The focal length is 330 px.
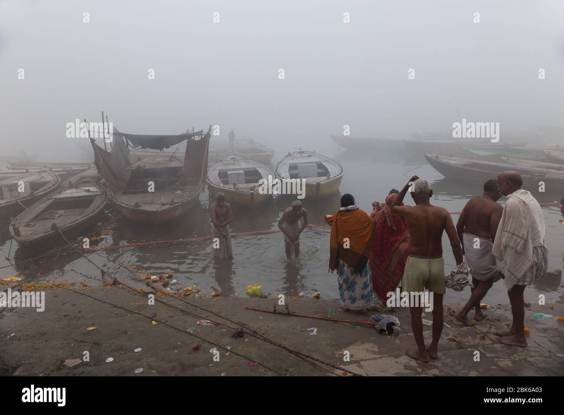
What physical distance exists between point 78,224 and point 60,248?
118 cm

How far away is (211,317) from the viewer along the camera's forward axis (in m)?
4.78

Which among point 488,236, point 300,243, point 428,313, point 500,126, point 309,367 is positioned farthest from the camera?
point 500,126

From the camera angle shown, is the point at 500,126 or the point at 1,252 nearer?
the point at 1,252

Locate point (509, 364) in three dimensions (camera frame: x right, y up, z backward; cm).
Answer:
(226, -157, -326)

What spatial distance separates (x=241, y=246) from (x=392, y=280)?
5589mm

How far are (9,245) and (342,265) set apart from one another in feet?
38.6

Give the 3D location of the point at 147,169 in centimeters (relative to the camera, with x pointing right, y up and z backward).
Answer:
(-595, 169, -1443)

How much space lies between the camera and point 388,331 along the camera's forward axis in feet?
13.2

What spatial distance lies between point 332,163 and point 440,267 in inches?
547

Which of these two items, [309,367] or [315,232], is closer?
[309,367]

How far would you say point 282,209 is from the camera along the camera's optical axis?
582 inches

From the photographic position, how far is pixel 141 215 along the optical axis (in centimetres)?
1091

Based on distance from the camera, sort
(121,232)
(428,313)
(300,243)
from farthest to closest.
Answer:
(121,232) → (300,243) → (428,313)

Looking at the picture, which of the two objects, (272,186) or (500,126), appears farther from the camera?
(500,126)

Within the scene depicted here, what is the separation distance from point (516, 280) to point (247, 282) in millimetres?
5179

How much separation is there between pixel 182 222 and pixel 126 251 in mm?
3260

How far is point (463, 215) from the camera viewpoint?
4250 millimetres

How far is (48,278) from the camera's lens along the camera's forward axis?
803 cm

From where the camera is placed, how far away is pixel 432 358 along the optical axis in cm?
341

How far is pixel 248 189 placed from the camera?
13.5m

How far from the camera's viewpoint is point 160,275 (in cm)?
757

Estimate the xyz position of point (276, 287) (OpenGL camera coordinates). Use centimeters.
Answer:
(-13, -174, -712)
